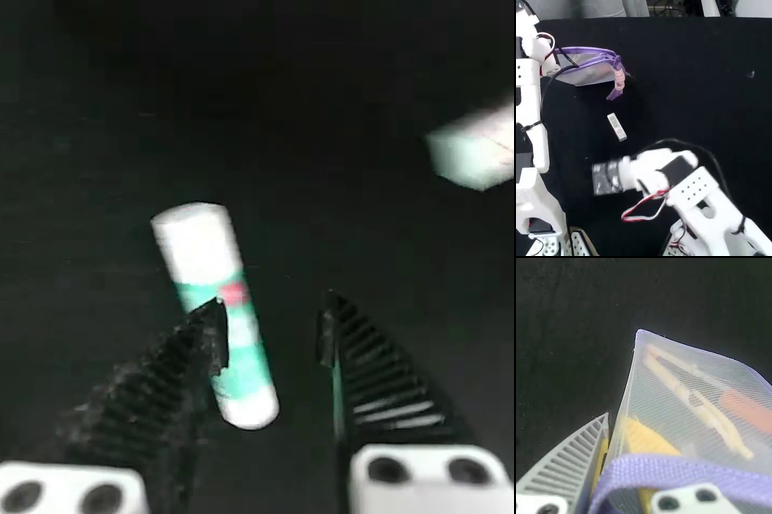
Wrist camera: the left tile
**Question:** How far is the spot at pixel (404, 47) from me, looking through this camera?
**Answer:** ~17.6 cm.

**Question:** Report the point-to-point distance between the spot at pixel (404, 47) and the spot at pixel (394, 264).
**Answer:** ~8.4 cm.

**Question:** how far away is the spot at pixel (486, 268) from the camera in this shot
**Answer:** ~21.1 cm.

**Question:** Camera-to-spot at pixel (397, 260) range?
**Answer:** ~19.9 cm.

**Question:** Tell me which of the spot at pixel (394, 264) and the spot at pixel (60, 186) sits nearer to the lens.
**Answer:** The spot at pixel (60, 186).

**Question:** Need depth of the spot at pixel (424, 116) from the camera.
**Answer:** ~18.4 cm.

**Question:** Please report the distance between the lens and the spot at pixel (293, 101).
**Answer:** ~17.4 cm.

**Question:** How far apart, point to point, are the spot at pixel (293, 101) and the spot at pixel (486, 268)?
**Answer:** ~11.5 cm.

